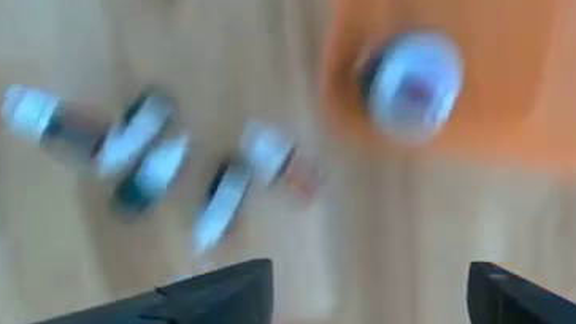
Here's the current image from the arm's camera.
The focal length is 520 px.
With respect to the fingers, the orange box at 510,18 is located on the right.
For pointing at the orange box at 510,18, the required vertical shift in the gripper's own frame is up.
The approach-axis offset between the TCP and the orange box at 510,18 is 17 cm.
